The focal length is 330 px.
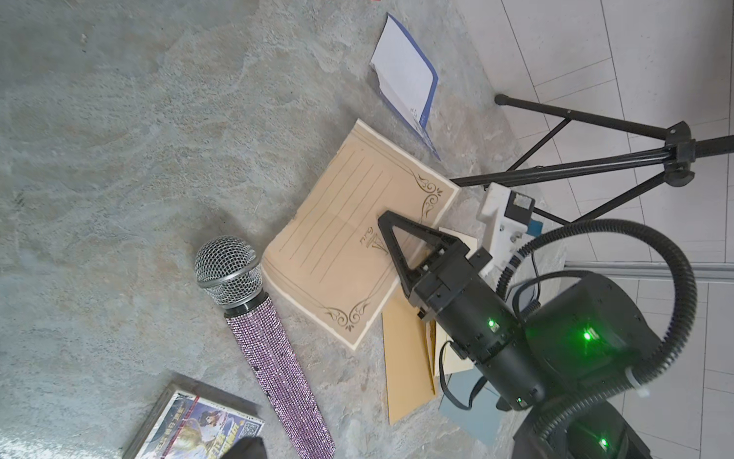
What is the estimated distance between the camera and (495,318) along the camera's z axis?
26.6 centimetres

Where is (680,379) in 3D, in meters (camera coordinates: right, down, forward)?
(0.680, 0.303, 0.633)

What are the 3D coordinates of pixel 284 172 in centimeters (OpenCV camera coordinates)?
(-8.1, -5.1, 34.2)

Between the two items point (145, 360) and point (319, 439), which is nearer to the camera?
point (145, 360)

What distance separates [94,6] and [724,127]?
2.657 ft

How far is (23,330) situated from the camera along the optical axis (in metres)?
0.221

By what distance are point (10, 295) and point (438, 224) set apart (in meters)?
0.315

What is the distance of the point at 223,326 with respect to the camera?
29.8 cm

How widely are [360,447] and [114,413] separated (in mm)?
265

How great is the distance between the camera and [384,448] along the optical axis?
1.371ft

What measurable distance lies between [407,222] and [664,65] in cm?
50.9

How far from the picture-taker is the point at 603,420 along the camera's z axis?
0.785 feet

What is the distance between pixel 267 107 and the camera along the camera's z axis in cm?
33.4

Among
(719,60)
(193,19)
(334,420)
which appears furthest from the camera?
(719,60)

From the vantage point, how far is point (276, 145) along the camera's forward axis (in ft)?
1.107

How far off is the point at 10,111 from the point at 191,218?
0.112 m

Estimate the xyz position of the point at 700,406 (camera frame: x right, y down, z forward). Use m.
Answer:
(0.686, 0.339, 0.590)

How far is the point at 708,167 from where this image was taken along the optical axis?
559 mm

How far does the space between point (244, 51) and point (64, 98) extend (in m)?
0.138

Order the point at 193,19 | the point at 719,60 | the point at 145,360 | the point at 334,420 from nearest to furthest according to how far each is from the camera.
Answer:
the point at 145,360
the point at 193,19
the point at 334,420
the point at 719,60

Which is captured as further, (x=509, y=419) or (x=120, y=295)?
(x=509, y=419)

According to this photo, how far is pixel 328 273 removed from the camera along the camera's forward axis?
325 mm

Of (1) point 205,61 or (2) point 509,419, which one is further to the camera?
(2) point 509,419
